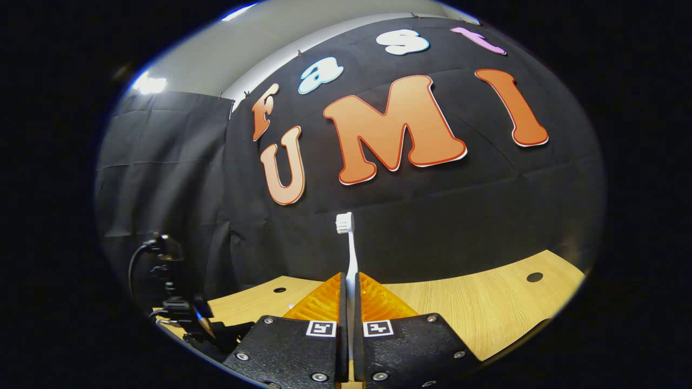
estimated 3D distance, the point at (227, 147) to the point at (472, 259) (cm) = 124.3
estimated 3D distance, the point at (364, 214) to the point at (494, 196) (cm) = 35.6
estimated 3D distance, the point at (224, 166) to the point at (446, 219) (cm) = 108.6
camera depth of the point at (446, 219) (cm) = 37.5
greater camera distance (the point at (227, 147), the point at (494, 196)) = point at (227, 147)
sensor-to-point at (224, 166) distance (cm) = 79.9
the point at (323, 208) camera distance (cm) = 55.5
